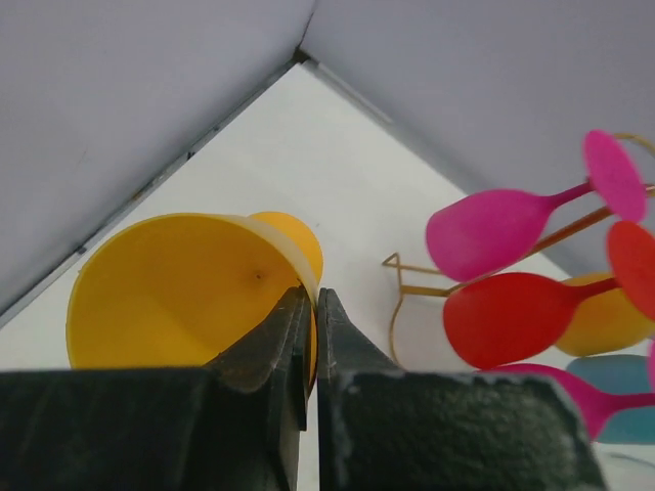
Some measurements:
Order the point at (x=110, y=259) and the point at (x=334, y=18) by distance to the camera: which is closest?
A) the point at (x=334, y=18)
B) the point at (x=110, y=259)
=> B)
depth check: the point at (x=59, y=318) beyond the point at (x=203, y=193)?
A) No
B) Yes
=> A)
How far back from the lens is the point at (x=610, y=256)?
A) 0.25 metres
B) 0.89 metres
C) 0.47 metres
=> A)
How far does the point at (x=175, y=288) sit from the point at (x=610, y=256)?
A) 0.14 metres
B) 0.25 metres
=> B)
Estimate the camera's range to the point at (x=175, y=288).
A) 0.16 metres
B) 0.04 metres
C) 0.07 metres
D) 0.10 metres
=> A)
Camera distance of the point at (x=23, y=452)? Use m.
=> 0.03 metres.
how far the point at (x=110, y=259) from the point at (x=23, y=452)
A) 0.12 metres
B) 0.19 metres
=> A)
